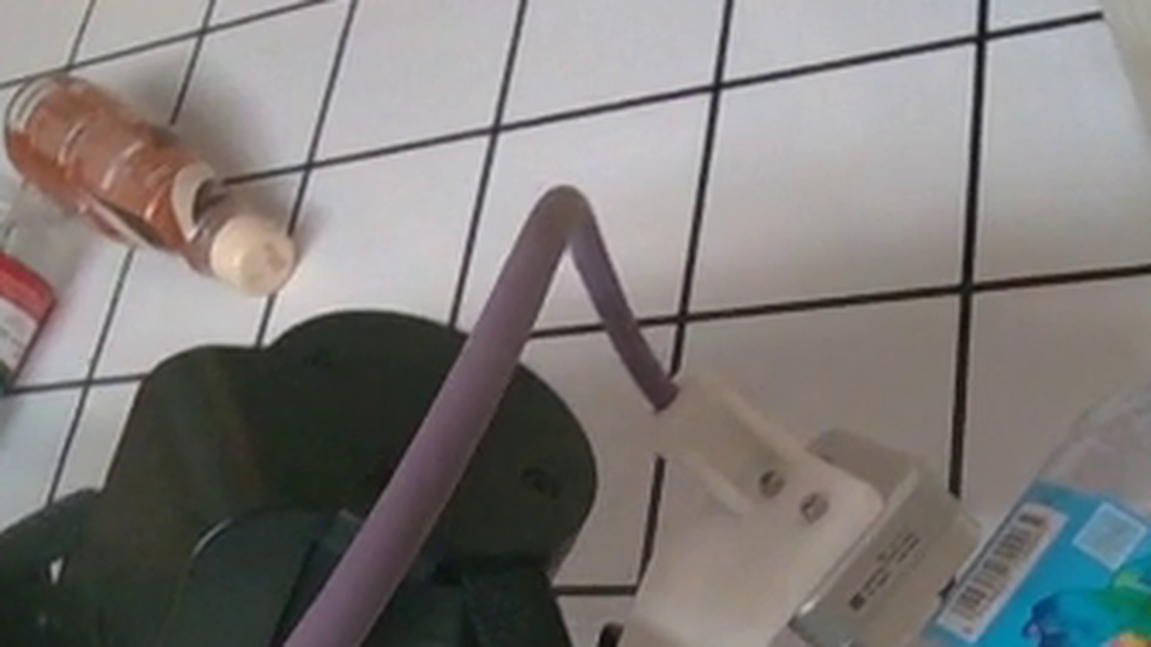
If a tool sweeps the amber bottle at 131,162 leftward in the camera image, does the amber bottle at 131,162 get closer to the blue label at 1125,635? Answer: No.
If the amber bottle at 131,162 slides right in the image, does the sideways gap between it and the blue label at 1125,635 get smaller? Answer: Yes.
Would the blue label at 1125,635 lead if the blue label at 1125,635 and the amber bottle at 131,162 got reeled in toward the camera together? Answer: Yes.
